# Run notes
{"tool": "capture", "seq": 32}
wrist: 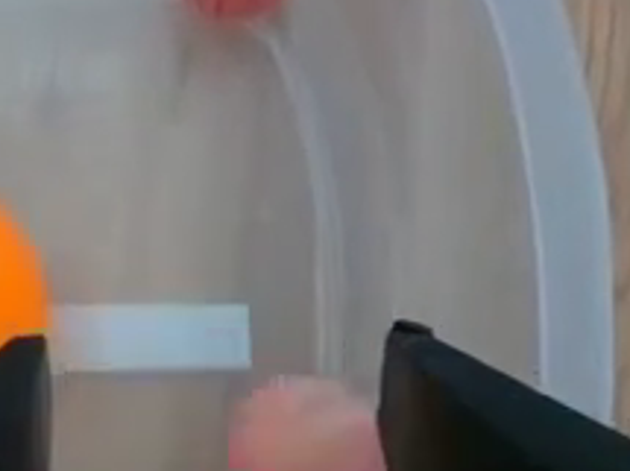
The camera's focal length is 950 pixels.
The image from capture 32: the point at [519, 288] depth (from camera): 0.193 m
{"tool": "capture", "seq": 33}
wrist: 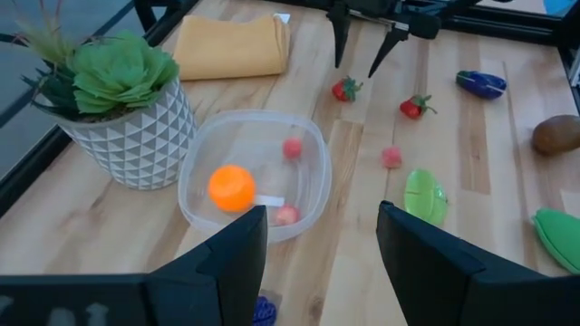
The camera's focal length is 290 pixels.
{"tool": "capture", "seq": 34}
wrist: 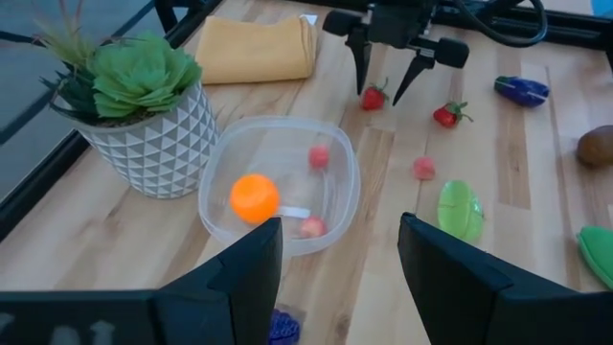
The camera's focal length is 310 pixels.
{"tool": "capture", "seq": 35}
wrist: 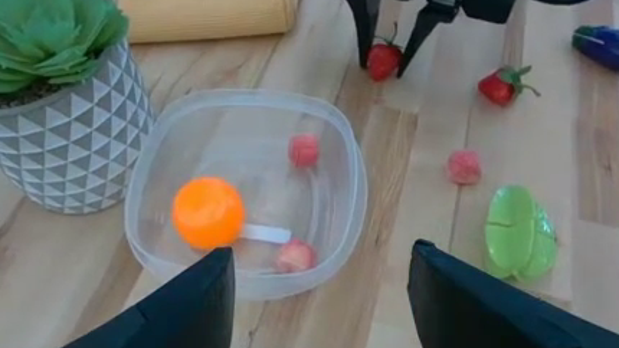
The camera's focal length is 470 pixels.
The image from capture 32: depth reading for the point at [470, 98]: 0.205 m
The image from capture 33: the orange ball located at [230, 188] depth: 0.327 m
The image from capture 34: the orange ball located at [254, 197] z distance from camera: 0.329 m
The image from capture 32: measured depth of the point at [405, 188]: 0.194 m
